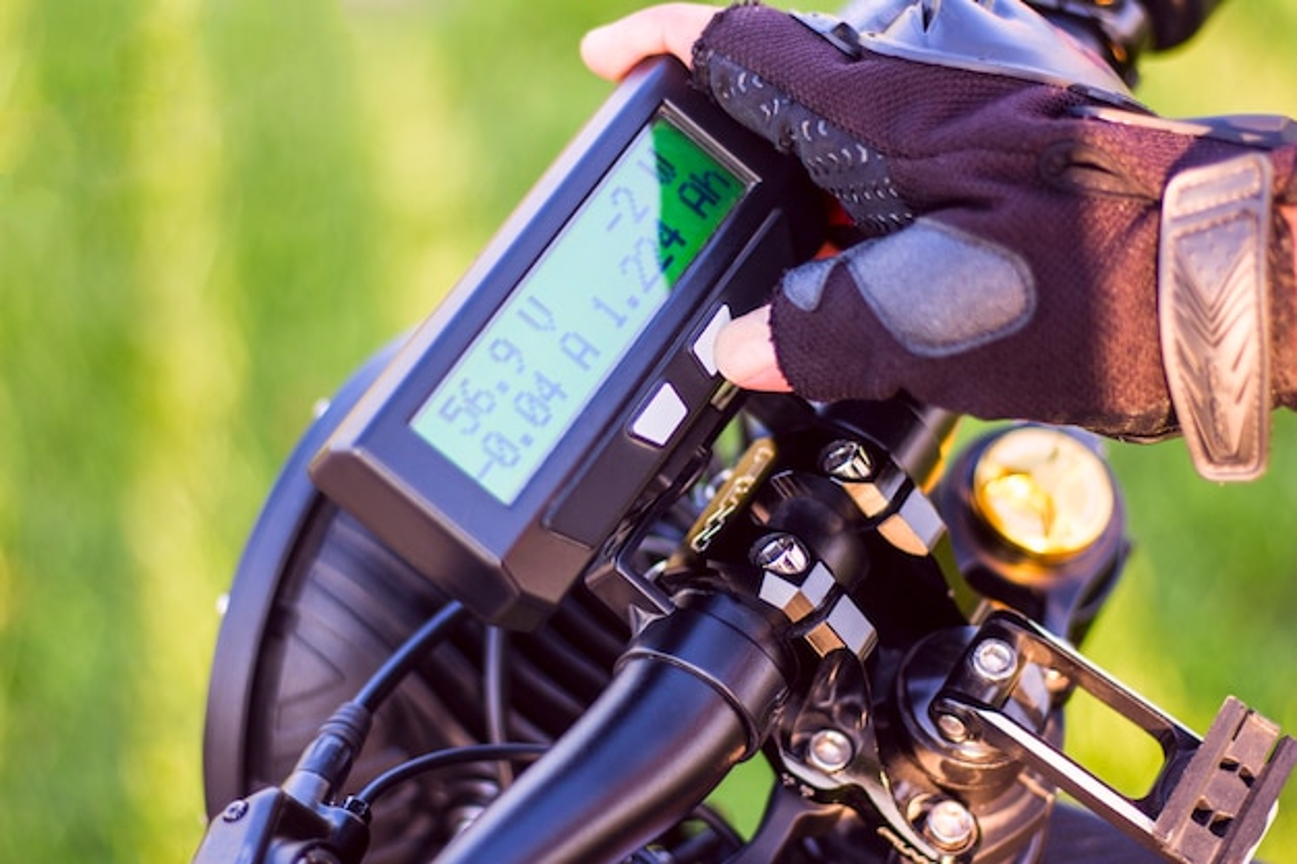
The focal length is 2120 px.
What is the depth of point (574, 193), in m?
0.389
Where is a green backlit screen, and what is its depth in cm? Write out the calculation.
Location: (577, 309)
Opposite edges: (460, 467), (701, 148)
Size in the image = sqrt((701 - 460)^2 + (467 - 148)^2) = 400 px
Real size: about 7.3 cm
Depth = focal length * real size / size in the image = 2120 * 7.3 / 400 = 38.7 cm
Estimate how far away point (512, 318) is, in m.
0.381
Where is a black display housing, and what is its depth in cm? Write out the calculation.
Location: (601, 436)
Opposite edges: (419, 568), (755, 137)
Size in the image = sqrt((755 - 419)^2 + (568 - 137)^2) = 546 px
Real size: about 9.8 cm
Depth = focal length * real size / size in the image = 2120 * 9.8 / 546 = 38.1 cm
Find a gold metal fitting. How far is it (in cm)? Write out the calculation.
Location: (1043, 492)
Opposite edges: (978, 461), (1107, 523)
Size in the image = sqrt((1107 - 978)^2 + (523 - 461)^2) = 143 px
Real size: about 3.1 cm
Depth = focal length * real size / size in the image = 2120 * 3.1 / 143 = 46.0 cm
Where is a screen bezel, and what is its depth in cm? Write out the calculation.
Location: (483, 305)
Opposite edges: (421, 508), (711, 135)
Size in the image = sqrt((711 - 421)^2 + (508 - 135)^2) = 472 px
Real size: about 8.4 cm
Depth = focal length * real size / size in the image = 2120 * 8.4 / 472 = 37.7 cm
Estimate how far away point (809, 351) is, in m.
0.368
